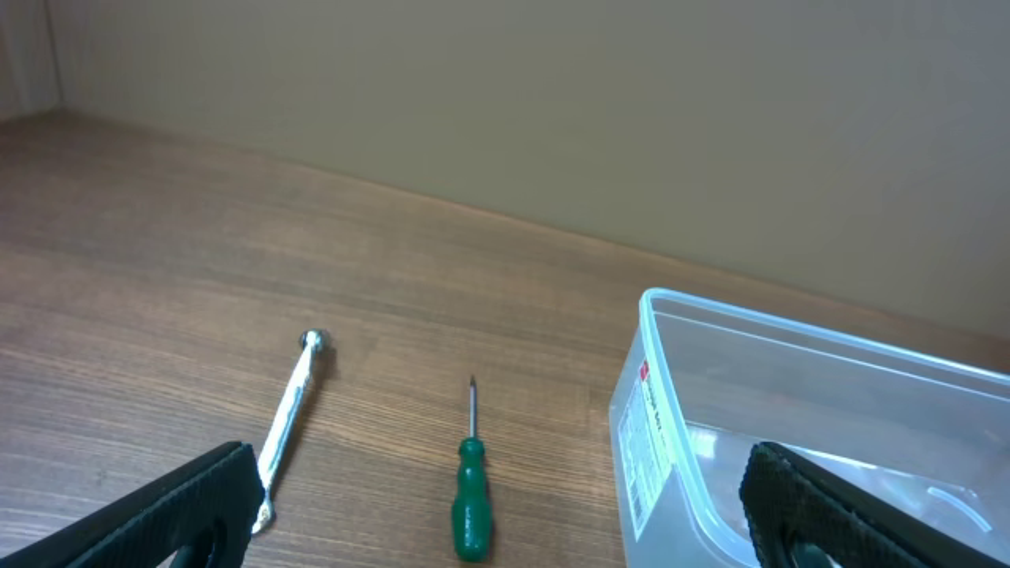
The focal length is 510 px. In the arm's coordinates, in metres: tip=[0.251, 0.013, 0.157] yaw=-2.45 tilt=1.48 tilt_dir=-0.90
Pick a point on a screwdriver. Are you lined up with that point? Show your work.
Screwdriver: pixel (471, 505)
Where the gripper would land if it went straight down: below the image
Error right in the image ≈ 0.019 m
Error up in the image ≈ 0.101 m
Image right, in the arm's axes = (cos(yaw), sin(yaw)) = (cos(-2.45), sin(-2.45)) = (-0.770, -0.638)
Image up, in the arm's axes = (-sin(yaw), cos(yaw)) = (0.638, -0.770)
Move = error right * image right + error up * image up = 0.019 * (-0.770, -0.638) + 0.101 * (0.638, -0.770) = (0.050, -0.090) m
New position = tip + move = (0.251, 0.013) + (0.050, -0.090) = (0.301, -0.077) m
Distance to move = sqrt(0.050^2 + (-0.090)^2) = 0.103 m
Lined up (within 0.02 m)? 0.103 >= 0.02, so no
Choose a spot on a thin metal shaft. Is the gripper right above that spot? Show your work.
Thin metal shaft: pixel (471, 426)
Where the gripper would land if it went straight down: below the image
Error right in the image ≈ 0.017 m
Error up in the image ≈ 0.166 m
Image right, in the arm's axes = (cos(yaw), sin(yaw)) = (cos(-2.45), sin(-2.45)) = (-0.770, -0.638)
Image up, in the arm's axes = (-sin(yaw), cos(yaw)) = (0.638, -0.770)
Move = error right * image right + error up * image up = 0.017 * (-0.770, -0.638) + 0.166 * (0.638, -0.770) = (0.093, -0.139) m
New position = tip + move = (0.251, 0.013) + (0.093, -0.139) = (0.344, -0.126) m
Distance to move = sqrt(0.093^2 + (-0.139)^2) = 0.167 m
Lined up (within 0.02 m)? 0.167 >= 0.02, so no
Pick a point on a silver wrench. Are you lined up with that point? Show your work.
Silver wrench: pixel (313, 338)
Where the gripper would land if it went straight down: below the image
Error right in the image ≈ -0.094 m
Error up in the image ≈ 0.203 m
Image right, in the arm's axes = (cos(yaw), sin(yaw)) = (cos(-2.45), sin(-2.45)) = (-0.770, -0.638)
Image up, in the arm's axes = (-sin(yaw), cos(yaw)) = (0.638, -0.770)
Move = error right * image right + error up * image up = -0.094 * (-0.770, -0.638) + 0.203 * (0.638, -0.770) = (0.202, -0.096) m
New position = tip + move = (0.251, 0.013) + (0.202, -0.096) = (0.453, -0.083) m
Distance to move = sqrt(0.202^2 + (-0.096)^2) = 0.224 m
Lined up (within 0.02 m)? 0.224 >= 0.02, so no
